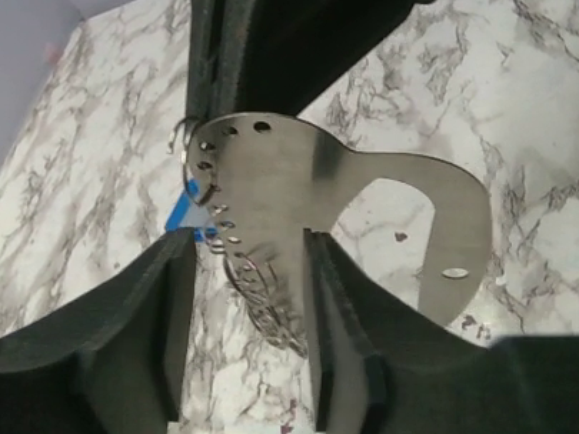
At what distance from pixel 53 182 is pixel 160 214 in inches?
8.15

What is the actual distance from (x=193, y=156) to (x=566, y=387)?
12.7cm

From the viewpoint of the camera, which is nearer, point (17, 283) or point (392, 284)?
point (392, 284)

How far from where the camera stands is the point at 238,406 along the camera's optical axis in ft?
1.305

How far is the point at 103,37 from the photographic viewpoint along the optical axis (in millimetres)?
809

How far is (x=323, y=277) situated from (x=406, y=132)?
36.0 cm

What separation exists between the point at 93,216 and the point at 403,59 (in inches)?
13.89

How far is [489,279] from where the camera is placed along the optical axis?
36.1 cm

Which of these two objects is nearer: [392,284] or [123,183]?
[392,284]

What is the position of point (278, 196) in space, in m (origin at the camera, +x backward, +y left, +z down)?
(-0.157, 0.003, -0.006)

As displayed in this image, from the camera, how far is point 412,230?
0.403 meters

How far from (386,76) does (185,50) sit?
295 millimetres

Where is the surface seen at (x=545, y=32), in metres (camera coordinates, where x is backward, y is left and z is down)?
(-0.438, -0.203, -0.147)

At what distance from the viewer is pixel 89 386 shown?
6.9 centimetres

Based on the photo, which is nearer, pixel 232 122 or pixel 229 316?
pixel 232 122

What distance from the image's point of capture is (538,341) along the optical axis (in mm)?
37

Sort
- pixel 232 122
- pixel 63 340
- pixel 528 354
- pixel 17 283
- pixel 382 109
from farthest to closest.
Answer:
pixel 17 283, pixel 382 109, pixel 232 122, pixel 63 340, pixel 528 354

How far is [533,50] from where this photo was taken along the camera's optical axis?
1.427 feet

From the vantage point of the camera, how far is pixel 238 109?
0.480ft

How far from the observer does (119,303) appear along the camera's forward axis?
97 millimetres

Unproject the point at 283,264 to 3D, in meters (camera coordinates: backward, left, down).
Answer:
(-0.172, 0.002, 0.014)

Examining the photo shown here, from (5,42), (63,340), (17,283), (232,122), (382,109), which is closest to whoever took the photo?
(63,340)

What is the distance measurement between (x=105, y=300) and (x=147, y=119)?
1.869 ft
